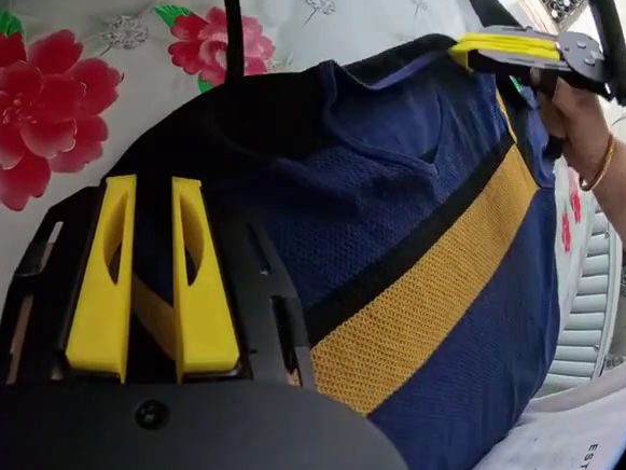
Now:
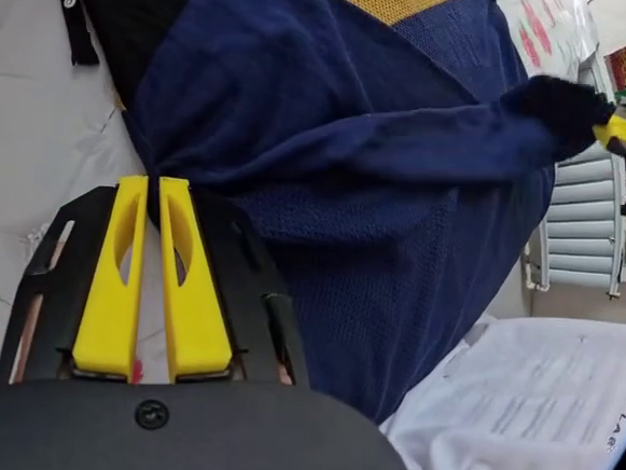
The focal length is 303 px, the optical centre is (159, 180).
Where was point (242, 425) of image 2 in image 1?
on the gripper
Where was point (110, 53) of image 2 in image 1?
hidden
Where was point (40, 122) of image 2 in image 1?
hidden
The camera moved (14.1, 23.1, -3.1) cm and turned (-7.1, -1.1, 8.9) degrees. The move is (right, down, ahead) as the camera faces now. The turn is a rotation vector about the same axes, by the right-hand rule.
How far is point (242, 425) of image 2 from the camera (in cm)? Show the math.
In image 1: it moves with the camera, so can't triangulate
Depth ≈ 4.4 cm
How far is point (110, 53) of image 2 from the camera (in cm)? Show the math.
In image 1: hidden, so can't triangulate
Depth ≈ 23.9 cm
